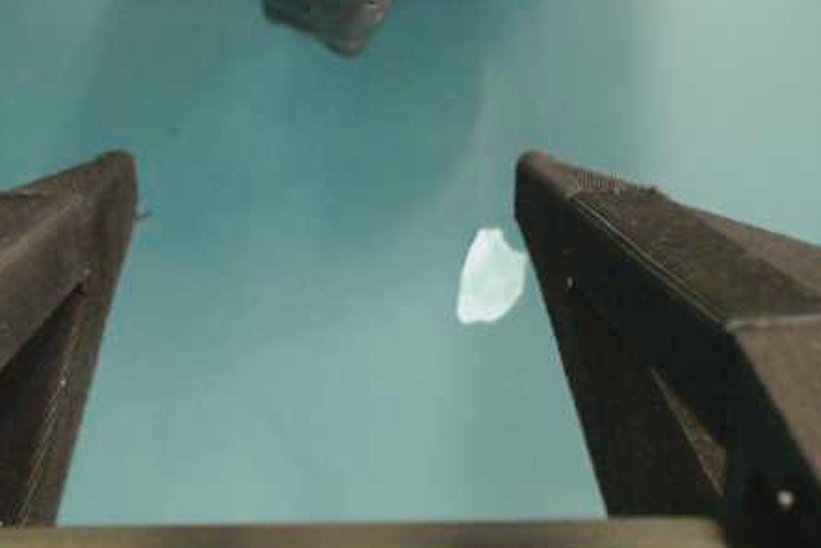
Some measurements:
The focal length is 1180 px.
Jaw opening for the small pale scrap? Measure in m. 0.012
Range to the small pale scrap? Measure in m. 0.232
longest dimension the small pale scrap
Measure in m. 0.019
